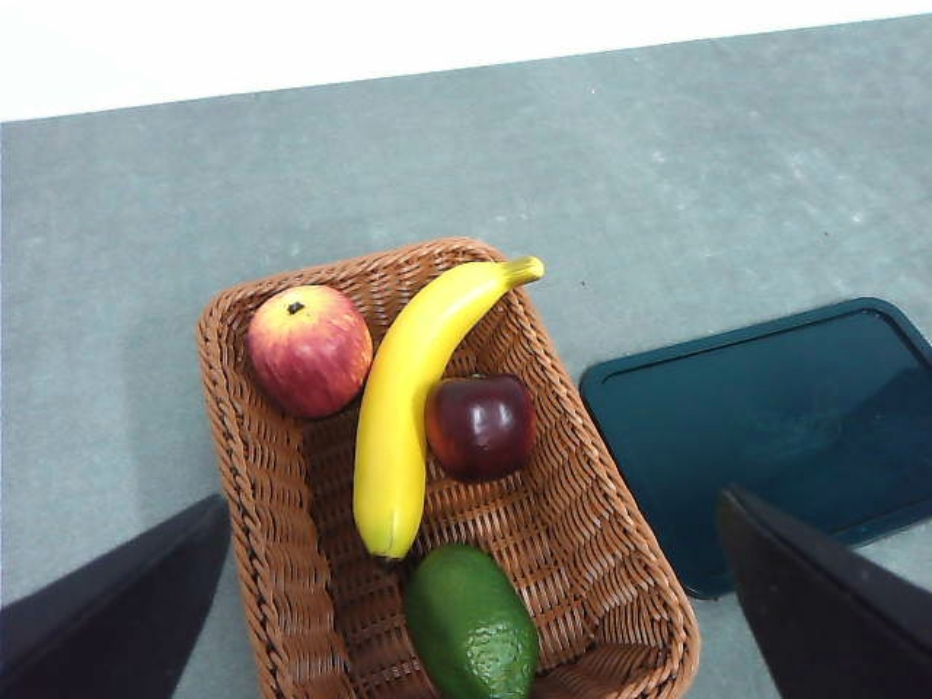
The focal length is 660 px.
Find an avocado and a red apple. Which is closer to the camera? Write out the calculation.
Avocado: pixel (469, 626), depth ~ 30.7 cm
Red apple: pixel (309, 350), depth ~ 36.8 cm
Depths: 30.7 < 36.8
Answer: avocado
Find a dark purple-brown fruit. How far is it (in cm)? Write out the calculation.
Location: (481, 425)
Edge pixels: (426, 433), (535, 423)
Apparent span = sqrt((535 - 426)**2 + (433 - 423)**2) = 109 px
Actual span ~ 6.2 cm
Distance from the camera = focal length * actual span / apparent span = 660 * 6.2 / 109 = 37.5 cm
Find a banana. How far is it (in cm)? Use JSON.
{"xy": [415, 386], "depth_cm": 38.7}
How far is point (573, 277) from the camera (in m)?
0.518
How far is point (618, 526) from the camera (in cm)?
34.4
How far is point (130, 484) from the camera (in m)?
0.399
